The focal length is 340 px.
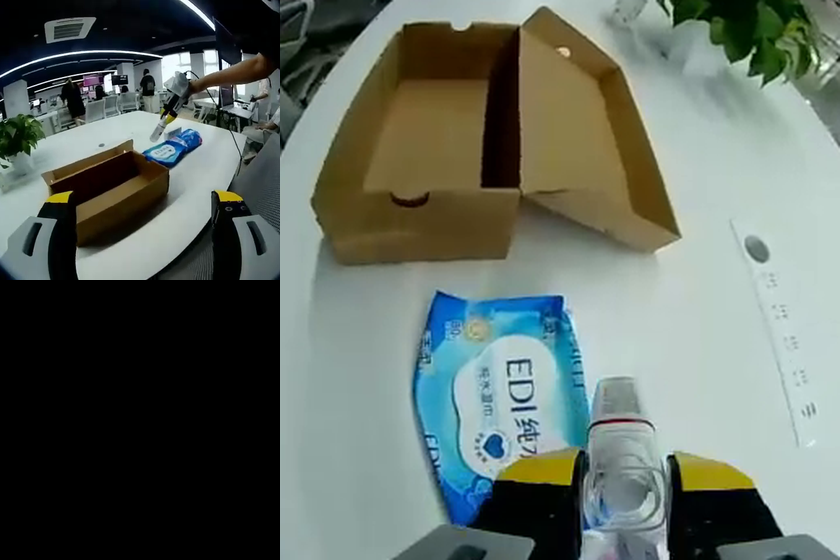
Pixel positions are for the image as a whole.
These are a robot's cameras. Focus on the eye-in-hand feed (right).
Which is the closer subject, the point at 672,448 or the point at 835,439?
the point at 672,448

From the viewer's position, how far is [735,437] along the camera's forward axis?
0.266 metres

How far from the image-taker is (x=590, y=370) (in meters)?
0.270

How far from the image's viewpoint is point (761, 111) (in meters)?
0.593

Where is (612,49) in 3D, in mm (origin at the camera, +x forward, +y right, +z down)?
(535, 76, -434)

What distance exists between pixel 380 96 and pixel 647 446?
394mm

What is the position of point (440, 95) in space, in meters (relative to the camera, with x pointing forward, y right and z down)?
(0.375, -0.163, -0.232)

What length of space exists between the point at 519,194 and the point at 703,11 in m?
0.483

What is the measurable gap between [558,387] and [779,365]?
0.254 meters

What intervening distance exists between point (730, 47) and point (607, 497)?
0.648 m

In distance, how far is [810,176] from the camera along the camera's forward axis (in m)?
0.526

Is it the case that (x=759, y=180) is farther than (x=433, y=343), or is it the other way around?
(x=759, y=180)

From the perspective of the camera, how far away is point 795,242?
0.412 m

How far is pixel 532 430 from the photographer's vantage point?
210mm

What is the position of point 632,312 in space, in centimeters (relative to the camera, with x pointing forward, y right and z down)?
(30.3, 6.6, 2.9)

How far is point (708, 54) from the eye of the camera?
514 mm

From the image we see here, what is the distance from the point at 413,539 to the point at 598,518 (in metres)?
0.192

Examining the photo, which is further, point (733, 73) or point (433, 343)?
point (733, 73)

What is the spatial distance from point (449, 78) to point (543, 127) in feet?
0.756

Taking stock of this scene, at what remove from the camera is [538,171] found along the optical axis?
0.244 m

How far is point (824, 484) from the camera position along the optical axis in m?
0.253

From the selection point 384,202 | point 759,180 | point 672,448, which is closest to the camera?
point 384,202

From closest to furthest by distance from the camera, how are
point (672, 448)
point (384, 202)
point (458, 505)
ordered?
point (458, 505) → point (384, 202) → point (672, 448)
